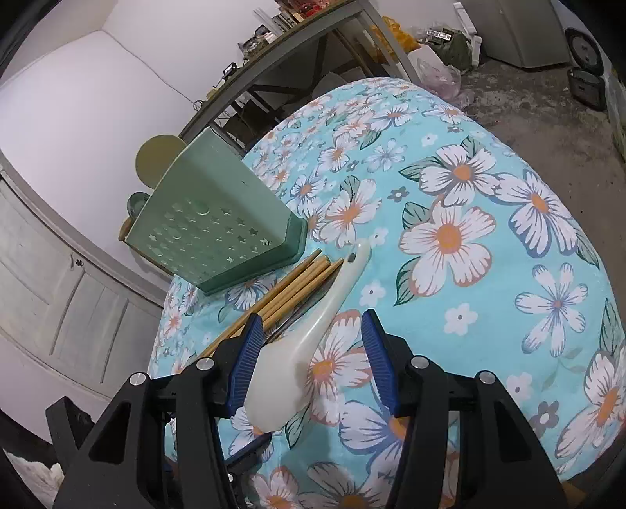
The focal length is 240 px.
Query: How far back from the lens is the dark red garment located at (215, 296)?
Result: This photo doesn't show any dark red garment.
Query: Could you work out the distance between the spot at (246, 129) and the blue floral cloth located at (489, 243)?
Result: 174.9 centimeters
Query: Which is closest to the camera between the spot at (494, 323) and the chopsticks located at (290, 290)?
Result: the spot at (494, 323)
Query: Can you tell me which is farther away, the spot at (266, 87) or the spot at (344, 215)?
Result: the spot at (266, 87)
